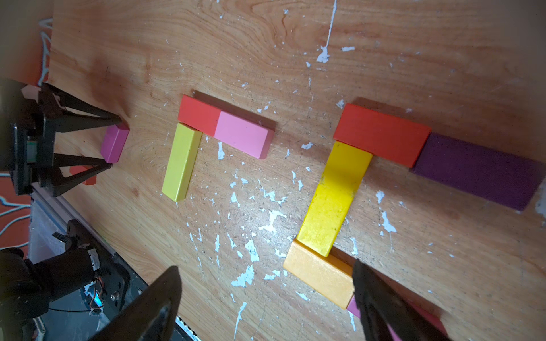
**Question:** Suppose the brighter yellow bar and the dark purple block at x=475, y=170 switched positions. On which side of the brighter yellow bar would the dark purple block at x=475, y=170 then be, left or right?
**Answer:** Left

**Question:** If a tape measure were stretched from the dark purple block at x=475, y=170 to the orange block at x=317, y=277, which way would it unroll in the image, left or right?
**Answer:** Left

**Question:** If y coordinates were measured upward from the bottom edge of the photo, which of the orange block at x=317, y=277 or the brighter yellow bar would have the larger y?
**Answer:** The brighter yellow bar

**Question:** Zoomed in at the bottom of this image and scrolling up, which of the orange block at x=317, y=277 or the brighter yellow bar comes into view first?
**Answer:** The orange block

